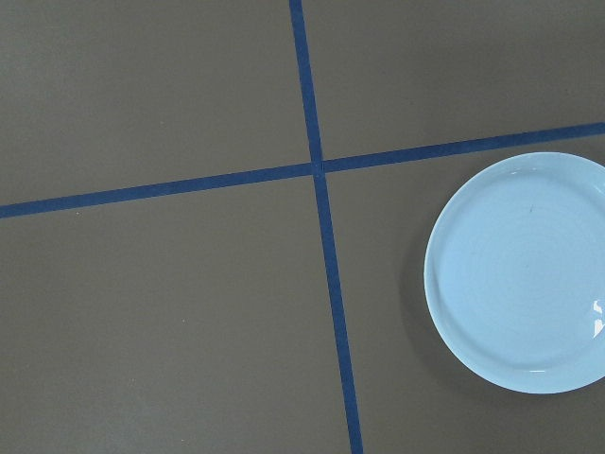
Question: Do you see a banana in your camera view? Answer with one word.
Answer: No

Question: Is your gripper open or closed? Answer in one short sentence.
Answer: I can't tell, because no part of my gripper shows in the image.

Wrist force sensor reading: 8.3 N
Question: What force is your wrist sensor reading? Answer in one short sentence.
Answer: My wrist force sensor reads 8.3 N.

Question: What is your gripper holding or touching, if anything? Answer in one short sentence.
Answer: My gripper isn't visible in this view, so I can't tell whether it is holding or touching anything.

Question: distance camera the point at (x=434, y=399)
Use cm.
Answer: 37.1

